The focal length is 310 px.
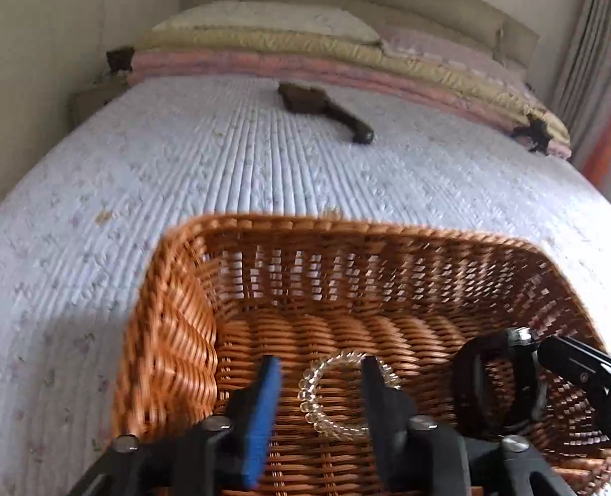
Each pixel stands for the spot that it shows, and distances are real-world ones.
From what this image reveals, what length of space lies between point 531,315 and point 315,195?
0.24 metres

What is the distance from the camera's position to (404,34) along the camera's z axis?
87.5 centimetres

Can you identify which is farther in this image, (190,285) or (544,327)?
(544,327)

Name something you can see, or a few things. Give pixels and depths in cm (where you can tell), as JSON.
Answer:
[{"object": "dark brush", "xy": [306, 99], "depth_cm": 55.9}, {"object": "clear beaded bracelet", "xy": [329, 396]}, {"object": "watch", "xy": [494, 381]}, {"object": "quilted bed", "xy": [128, 180], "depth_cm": 30.3}, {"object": "wicker basket", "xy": [168, 341], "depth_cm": 12.1}]

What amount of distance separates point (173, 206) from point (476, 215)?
1.164ft

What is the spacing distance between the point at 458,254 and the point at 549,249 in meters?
0.28

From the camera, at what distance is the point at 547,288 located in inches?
7.53

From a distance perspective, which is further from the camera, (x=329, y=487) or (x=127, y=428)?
(x=329, y=487)

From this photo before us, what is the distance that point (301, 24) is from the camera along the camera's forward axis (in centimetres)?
77.5

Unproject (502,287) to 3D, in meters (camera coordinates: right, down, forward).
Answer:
(0.161, 0.028, 0.215)

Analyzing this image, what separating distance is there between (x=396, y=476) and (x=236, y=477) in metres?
0.04

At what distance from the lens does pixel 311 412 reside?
5.32 inches

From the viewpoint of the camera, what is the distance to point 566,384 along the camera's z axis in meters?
0.15

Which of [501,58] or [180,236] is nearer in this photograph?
[180,236]

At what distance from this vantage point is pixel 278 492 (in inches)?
4.33

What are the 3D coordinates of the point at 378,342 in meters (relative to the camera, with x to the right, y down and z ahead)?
(0.045, 0.058, 0.181)

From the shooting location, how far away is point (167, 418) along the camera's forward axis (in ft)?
0.33

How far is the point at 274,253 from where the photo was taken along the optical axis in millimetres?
178
